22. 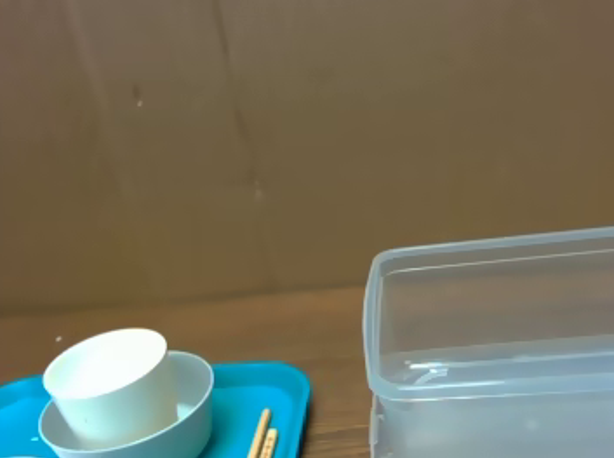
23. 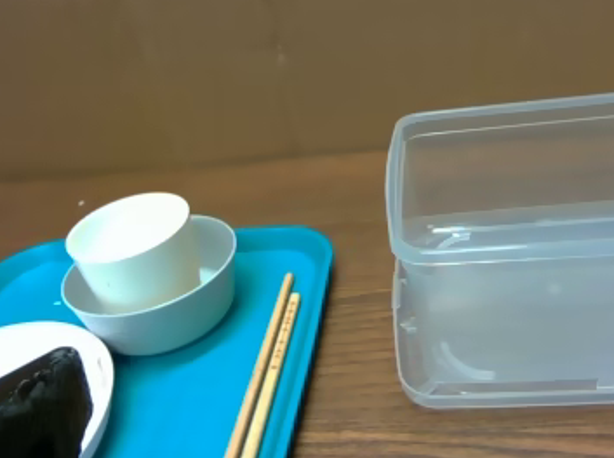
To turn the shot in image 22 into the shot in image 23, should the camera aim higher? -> No
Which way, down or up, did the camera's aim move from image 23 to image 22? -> Up
